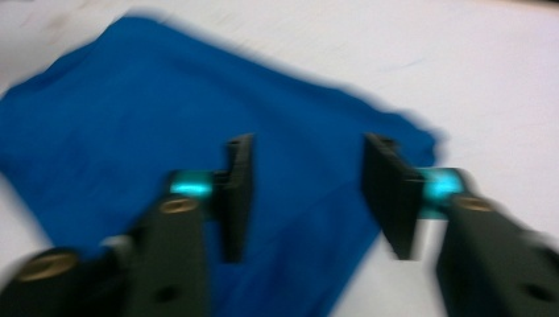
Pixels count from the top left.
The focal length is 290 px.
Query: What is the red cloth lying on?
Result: The cloth is blue rather than red, and it is lying on a pale, whitish surface.
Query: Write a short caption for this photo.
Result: A robot gripper's open jaws reach toward a blue cloth on a pale surface.
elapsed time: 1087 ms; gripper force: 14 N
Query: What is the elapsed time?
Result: 1087 ms
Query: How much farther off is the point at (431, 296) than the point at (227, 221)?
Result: The camera's distance to the point at (431, 296) is greater than its distance to the point at (227, 221) by 0.053 m.
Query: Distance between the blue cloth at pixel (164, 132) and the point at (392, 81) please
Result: The direct distance between the blue cloth at pixel (164, 132) and the point at (392, 81) works out to 0.197 m.
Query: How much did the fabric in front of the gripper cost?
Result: The photo doesn't show what the fabric cost, so I can't tell.
